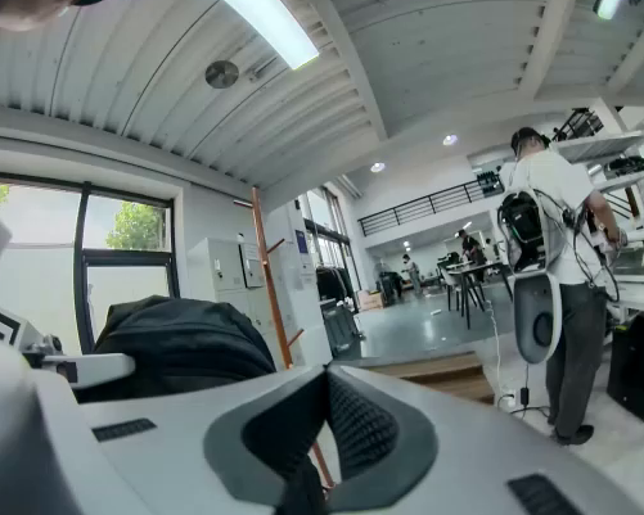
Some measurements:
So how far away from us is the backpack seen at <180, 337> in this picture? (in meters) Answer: 0.178
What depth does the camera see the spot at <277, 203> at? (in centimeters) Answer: 275.2
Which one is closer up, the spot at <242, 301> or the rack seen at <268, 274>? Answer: rack seen at <268, 274>
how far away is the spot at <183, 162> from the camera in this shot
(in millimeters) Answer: 1728
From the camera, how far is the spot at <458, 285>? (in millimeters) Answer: 2702
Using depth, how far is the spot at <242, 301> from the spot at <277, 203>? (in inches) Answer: 64.2
